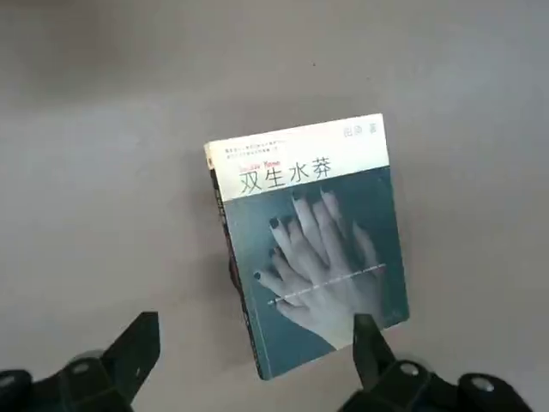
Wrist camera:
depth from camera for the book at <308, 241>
0.305 m

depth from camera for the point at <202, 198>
0.306 m

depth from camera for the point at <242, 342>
0.328 m

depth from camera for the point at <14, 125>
0.272 m

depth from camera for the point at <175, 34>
0.284 m

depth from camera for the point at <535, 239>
0.370 m

